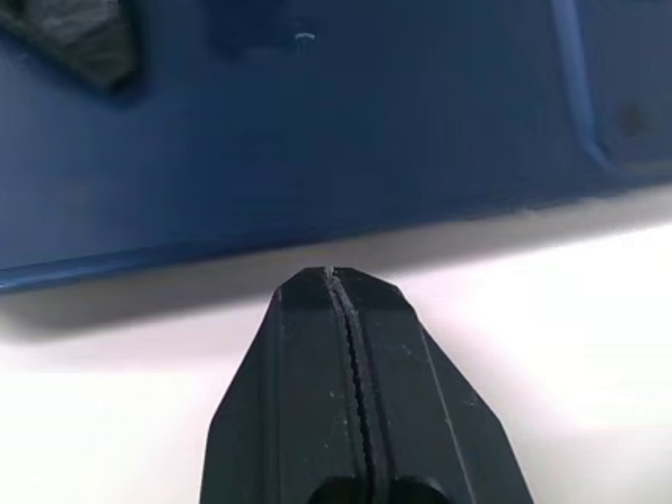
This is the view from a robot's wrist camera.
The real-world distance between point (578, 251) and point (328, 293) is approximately 0.074 metres.
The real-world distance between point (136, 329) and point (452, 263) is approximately 0.063 metres.
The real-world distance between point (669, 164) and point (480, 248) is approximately 0.038 metres.
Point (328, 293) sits 0.082 metres from the camera.
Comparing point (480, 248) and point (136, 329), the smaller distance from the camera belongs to point (136, 329).
